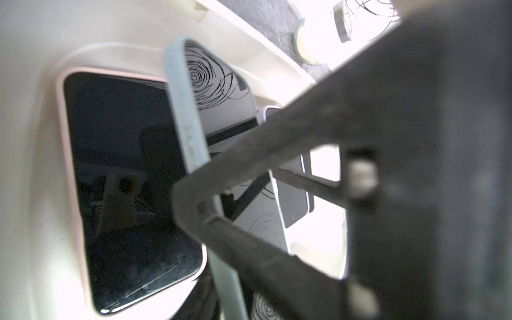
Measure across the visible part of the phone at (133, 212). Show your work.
True size ≈ 14.8 cm
Edge pixels: (99, 69), (153, 294)
Apparent size = √((153 - 99)² + (294 - 69)²) = 231 px
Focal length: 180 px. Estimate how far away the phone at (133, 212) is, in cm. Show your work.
Depth = focal length · true size / apparent size = 180 · 14.8 / 231 = 11.5 cm
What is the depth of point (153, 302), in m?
0.15
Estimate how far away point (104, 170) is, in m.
0.11
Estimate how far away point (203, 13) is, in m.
0.13
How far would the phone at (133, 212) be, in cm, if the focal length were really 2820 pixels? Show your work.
Depth = focal length · true size / apparent size = 2820 · 14.8 / 231 = 180.7 cm
